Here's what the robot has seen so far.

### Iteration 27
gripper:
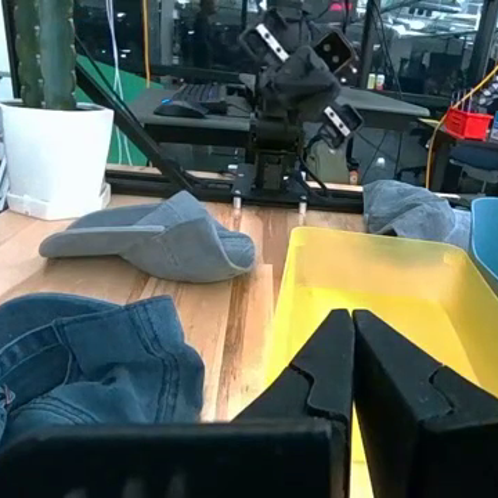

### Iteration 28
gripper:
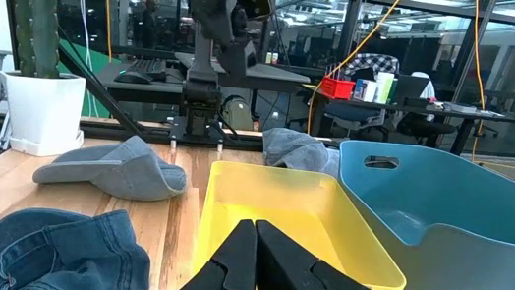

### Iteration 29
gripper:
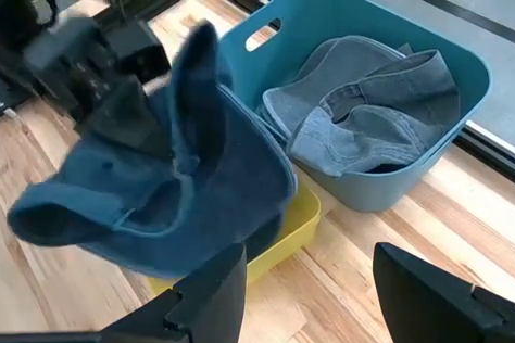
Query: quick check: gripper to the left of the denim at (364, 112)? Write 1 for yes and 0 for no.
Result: 1
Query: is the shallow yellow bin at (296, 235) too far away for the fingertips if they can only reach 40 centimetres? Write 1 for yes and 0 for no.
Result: 0
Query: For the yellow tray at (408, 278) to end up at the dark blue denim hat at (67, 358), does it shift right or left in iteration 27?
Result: Left
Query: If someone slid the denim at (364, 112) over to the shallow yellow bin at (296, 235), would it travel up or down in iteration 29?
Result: Down
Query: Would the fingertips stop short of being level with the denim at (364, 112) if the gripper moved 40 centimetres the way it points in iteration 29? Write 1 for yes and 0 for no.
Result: 0
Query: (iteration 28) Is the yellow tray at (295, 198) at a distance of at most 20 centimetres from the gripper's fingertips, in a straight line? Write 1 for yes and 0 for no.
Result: 0
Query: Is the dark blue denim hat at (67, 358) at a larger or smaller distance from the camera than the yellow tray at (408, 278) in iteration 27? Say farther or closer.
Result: Closer
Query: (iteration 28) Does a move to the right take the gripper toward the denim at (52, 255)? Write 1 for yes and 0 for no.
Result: 0
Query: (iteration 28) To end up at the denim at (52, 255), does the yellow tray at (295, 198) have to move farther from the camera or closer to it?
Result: Closer
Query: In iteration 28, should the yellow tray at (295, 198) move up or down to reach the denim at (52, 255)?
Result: Down
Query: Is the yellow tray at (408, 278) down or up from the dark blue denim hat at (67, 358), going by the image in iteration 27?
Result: Up
